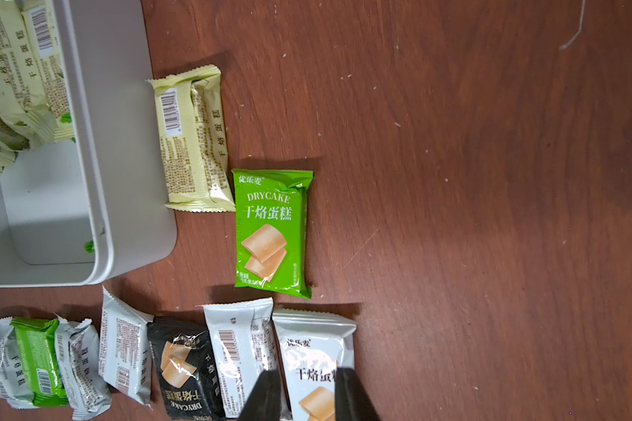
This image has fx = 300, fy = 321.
1. Can I get the width of the pale yellow packet @ (194, 143)? Report lengths in cm. Answer in a sentence.
That'd be about 4.2 cm.
2. Compute the depth of the green packet @ (271, 229) in camera coordinates. Report lengths in cm. Answer in a sentence.
I'd say 17.5 cm.
3. How far into the scene is the pale yellow packet @ (194, 143), counting from the camera? Report lengths in cm. Tell me briefly.
Around 17.9 cm.
